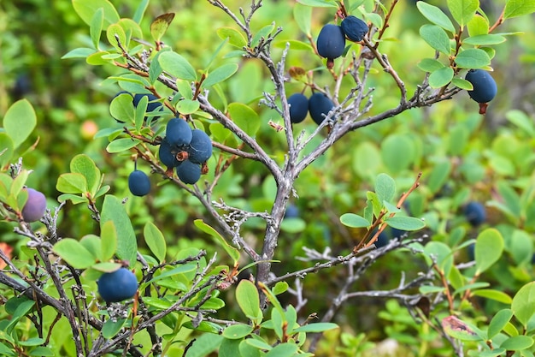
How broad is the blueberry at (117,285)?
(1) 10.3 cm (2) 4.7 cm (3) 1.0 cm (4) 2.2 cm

(3)

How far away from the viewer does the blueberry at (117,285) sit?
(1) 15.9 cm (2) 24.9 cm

(2)

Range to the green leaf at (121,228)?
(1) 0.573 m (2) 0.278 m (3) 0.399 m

(2)

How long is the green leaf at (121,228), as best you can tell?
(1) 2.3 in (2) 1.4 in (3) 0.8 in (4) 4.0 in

(3)

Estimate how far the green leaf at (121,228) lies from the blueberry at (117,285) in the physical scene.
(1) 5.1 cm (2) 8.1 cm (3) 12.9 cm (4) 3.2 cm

(4)

